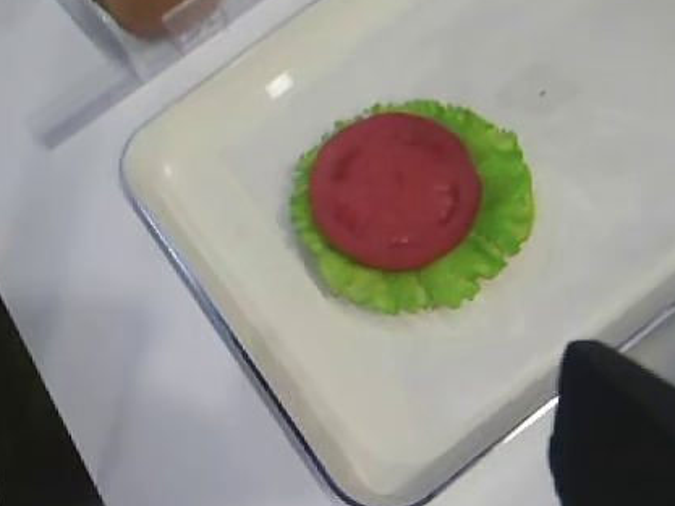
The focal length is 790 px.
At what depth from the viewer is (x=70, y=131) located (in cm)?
48.1

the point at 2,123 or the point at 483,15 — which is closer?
the point at 483,15

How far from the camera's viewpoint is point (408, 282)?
0.367 meters

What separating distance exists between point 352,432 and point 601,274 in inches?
5.28

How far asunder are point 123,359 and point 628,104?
286mm

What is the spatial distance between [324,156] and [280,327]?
0.088 meters

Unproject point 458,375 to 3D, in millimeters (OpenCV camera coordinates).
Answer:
(54, 55, 365)

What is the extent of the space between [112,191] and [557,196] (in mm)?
246

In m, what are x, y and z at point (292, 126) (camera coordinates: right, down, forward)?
(-0.026, -0.071, 0.442)

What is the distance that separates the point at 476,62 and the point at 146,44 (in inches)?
7.94

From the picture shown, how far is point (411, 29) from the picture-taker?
45.3 centimetres

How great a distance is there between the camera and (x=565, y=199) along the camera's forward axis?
38.9 cm

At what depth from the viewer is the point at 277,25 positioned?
0.480 meters

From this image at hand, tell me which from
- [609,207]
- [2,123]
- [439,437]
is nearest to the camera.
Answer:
[439,437]

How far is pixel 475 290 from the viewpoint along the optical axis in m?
0.362

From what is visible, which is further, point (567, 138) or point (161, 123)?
point (161, 123)

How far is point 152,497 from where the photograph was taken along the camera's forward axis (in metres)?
0.372

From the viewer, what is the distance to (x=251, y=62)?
0.446 meters

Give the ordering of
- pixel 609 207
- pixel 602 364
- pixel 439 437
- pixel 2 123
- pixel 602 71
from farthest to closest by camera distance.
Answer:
pixel 2 123, pixel 602 71, pixel 609 207, pixel 439 437, pixel 602 364

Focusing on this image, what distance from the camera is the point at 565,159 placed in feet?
1.307

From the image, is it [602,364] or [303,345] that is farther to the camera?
[303,345]

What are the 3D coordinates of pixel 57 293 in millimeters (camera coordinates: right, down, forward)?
(-155, 23, 431)

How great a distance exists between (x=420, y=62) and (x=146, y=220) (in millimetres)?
178
